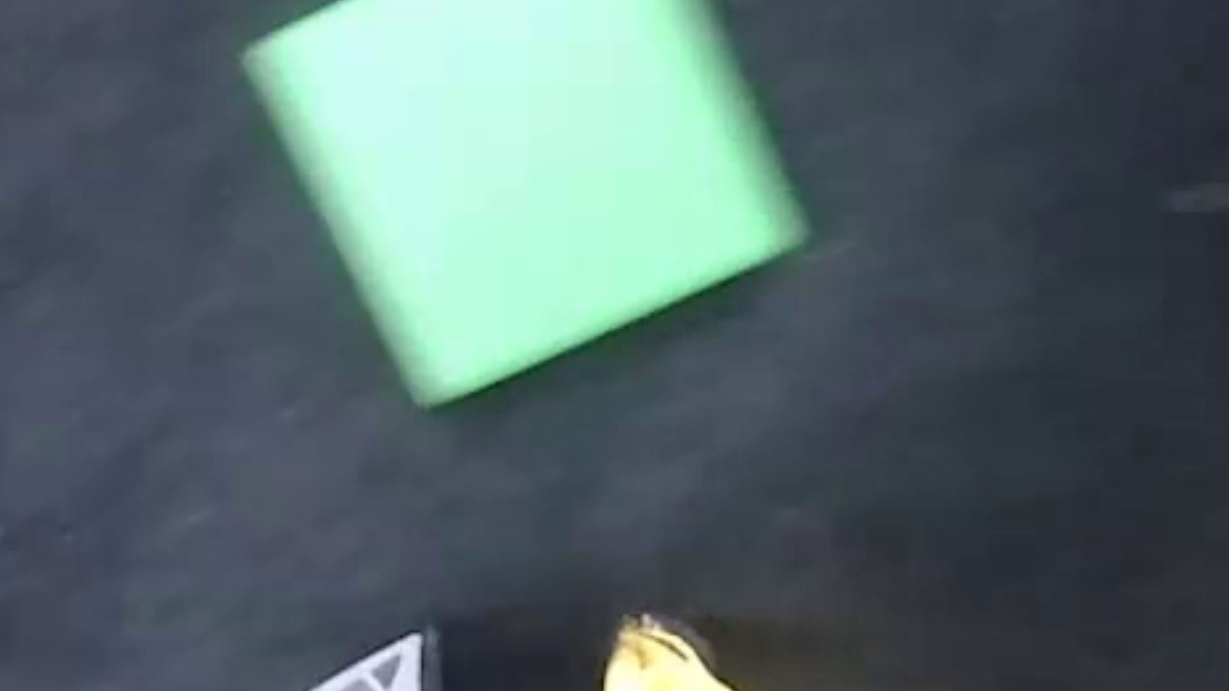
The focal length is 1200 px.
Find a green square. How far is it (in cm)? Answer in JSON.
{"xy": [528, 136], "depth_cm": 10.4}
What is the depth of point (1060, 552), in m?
0.125
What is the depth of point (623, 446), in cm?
12.1
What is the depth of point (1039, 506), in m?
0.124
